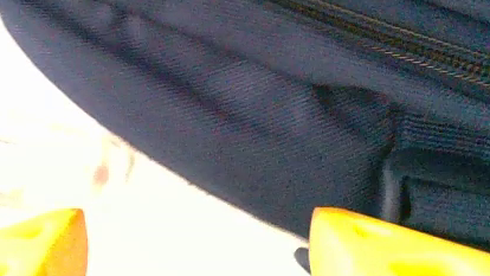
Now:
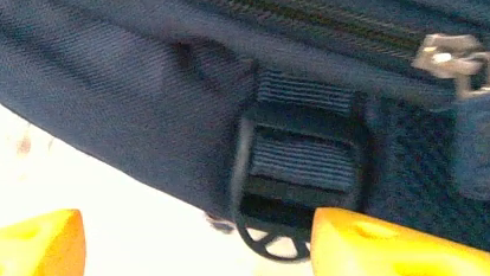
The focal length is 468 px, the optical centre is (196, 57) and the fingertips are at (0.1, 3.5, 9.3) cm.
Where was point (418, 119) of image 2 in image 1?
out of view
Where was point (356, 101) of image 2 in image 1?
out of view
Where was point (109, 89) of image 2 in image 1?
[243, 127]
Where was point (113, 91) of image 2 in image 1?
[246, 129]
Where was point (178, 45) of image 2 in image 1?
[318, 87]
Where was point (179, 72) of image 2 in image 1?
[318, 115]
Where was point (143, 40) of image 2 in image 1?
[283, 81]
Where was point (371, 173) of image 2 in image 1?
out of view
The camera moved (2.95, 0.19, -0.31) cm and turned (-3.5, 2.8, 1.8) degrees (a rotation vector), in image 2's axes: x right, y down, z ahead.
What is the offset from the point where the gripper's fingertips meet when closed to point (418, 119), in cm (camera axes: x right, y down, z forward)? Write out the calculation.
In image 1: out of view, so can't triangulate
Depth: about 11.6 cm
Right of the camera = (x - centre x) * depth / focal length = (418 - 196) * 11.6 / 468 = 5.5 cm
Down from the camera = (y - centre y) * depth / focal length = (119 - 57) * 11.6 / 468 = 1.5 cm
From the fingertips = (right, down, depth) - fingertips = (5.5, 1.5, 11.6) - (0.1, 3.5, 9.3) = (5.4, -2.0, 2.3) cm
Is that point where the fingertips would close? no
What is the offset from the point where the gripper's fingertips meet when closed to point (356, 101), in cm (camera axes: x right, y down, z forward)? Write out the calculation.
In image 1: out of view, so can't triangulate
Depth: about 12.0 cm
Right of the camera = (x - centre x) * depth / focal length = (356 - 196) * 12.0 / 468 = 4.1 cm
Down from the camera = (y - centre y) * depth / focal length = (101 - 57) * 12.0 / 468 = 1.1 cm
From the fingertips = (right, down, depth) - fingertips = (4.1, 1.1, 12.0) - (0.1, 3.5, 9.3) = (4.0, -2.4, 2.7) cm
Is that point where the fingertips would close? no
